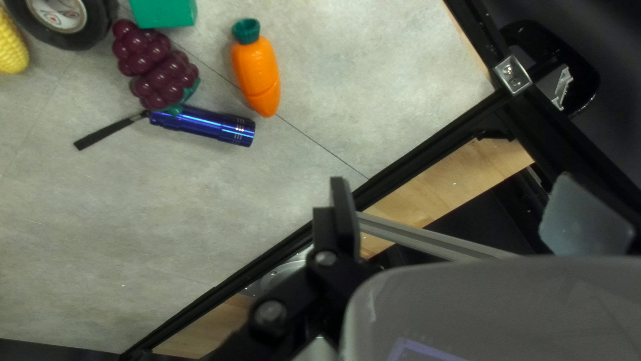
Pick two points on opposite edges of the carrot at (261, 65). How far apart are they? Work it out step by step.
True size ≈ 3.4 cm
Endpoints: (234, 73), (277, 62)
Apparent size = √((277 − 234)² + (73 − 62)²) = 44 px
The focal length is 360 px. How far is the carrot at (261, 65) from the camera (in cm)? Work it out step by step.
Distance from the camera = focal length × true size / apparent size = 360 × 3.4 / 44 = 27.8 cm
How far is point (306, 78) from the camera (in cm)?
31.4
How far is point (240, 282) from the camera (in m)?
0.528
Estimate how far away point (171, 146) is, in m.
0.348
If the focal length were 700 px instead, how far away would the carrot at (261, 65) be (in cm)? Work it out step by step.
Distance from the camera = focal length × true size / apparent size = 700 × 3.4 / 44 = 54.1 cm
